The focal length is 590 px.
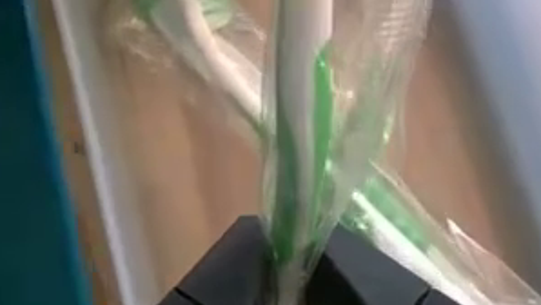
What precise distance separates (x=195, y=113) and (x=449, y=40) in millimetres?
81

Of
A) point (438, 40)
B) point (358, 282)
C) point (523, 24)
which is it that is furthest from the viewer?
point (438, 40)

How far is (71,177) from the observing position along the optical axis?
4.38 inches

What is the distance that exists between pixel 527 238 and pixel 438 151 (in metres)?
0.035

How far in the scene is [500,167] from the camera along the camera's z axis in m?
0.179

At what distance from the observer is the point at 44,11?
118mm

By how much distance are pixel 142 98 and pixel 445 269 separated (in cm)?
9.9

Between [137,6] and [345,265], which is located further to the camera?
[137,6]

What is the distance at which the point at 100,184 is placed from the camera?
0.365 ft

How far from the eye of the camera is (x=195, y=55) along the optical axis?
0.171 meters

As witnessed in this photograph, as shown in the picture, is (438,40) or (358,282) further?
(438,40)

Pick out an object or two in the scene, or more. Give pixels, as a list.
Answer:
- green-and-white wrapped toothbrush (318, 46)

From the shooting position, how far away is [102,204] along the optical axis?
0.110 metres

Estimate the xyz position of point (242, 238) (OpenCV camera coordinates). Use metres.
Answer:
(-0.004, 0.013, 0.091)

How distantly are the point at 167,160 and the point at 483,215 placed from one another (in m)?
0.096

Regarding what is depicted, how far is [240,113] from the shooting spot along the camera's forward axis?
169 millimetres

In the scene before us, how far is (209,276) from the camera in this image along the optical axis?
7.7cm

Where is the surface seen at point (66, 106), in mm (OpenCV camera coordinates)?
(-41, -9, 116)
